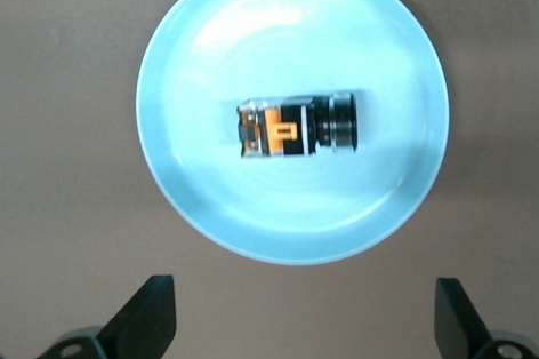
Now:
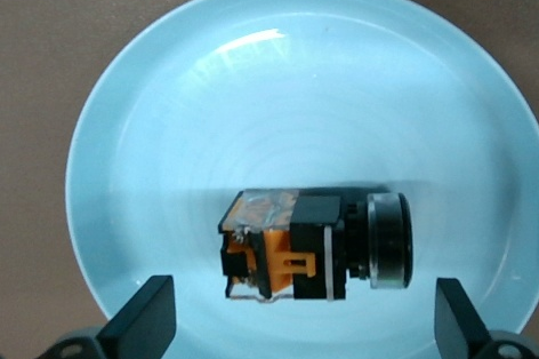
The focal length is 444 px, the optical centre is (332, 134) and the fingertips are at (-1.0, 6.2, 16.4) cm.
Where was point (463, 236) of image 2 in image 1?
[395, 126]
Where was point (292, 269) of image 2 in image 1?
[283, 135]
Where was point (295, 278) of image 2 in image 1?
[284, 142]
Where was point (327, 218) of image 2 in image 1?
[303, 102]
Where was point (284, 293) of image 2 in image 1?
[278, 152]
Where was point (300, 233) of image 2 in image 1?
[287, 111]
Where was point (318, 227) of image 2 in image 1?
[298, 106]
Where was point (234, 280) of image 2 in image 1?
[246, 145]
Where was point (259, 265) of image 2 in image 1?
[262, 134]
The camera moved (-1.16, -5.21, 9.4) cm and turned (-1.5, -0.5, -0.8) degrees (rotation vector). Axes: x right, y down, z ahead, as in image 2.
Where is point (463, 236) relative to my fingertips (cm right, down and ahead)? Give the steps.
Same point in image 1: (395, 126)
Lens distortion: small
With the camera's turn undone = (395, 126) rotated by (1.5, 0.5, 0.8) degrees = (399, 115)
Parallax in y = 115 - 236 = -121 px
Pixels from centre = 115 - 134 = -19 px
Depth = (focal length * move down - pixels from centre * move ahead) / parallax = (444 * (-5.21) - (-19) * 9.4) / (-121) = (-2313.24 - (-178.6)) / (-121) = -2134.64 / (-121) = 17.6 cm
Right of the camera = (x - centre x) * depth / focal length = (463 - 332) * 17.6 / 444 = 5.2 cm
Down from the camera = (y - centre y) * depth / focal length = (236 - 134) * 17.6 / 444 = 4.0 cm
Offset = (right, down, depth) - fingertips = (5.2, 4.0, 17.6) - (-1.0, 6.2, 16.4) = (6.2, -2.2, 1.2) cm
Would closing now pinch that exact spot? no
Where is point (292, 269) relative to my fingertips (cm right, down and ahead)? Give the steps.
Same point in image 1: (283, 135)
Lens distortion: small
With the camera's turn undone = (283, 135) rotated by (1.5, 0.5, 0.8) degrees = (287, 123)
Parallax in y = 123 - 269 = -146 px
Pixels from centre = 123 - 134 = -11 px
Depth = (focal length * move down - pixels from centre * move ahead) / parallax = (444 * (-5.21) - (-11) * 9.4) / (-146) = (-2313.24 - (-103.4)) / (-146) = -2209.84 / (-146) = 15.1 cm
Right of the camera = (x - centre x) * depth / focal length = (292 - 332) * 15.1 / 444 = -1.4 cm
Down from the camera = (y - centre y) * depth / focal length = (269 - 134) * 15.1 / 444 = 4.6 cm
Offset = (right, down, depth) - fingertips = (-1.4, 4.6, 15.1) - (-1.0, 6.2, 16.4) = (-0.4, -1.6, -1.3) cm
Would closing now pinch that exact spot? maybe
